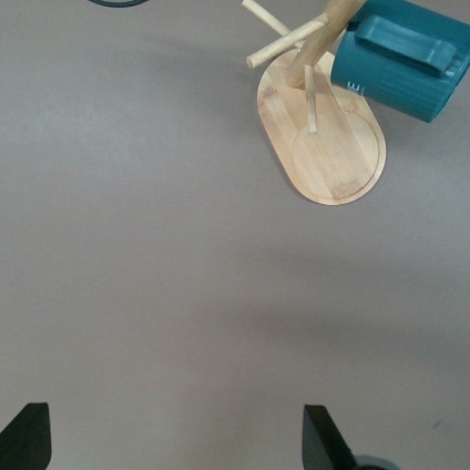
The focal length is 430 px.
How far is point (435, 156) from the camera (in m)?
0.595
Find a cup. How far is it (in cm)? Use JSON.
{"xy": [410, 64], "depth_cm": 34.0}
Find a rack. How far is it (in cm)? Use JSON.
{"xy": [333, 153], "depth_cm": 58.9}
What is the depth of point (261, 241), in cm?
62.5
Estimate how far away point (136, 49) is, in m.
0.582
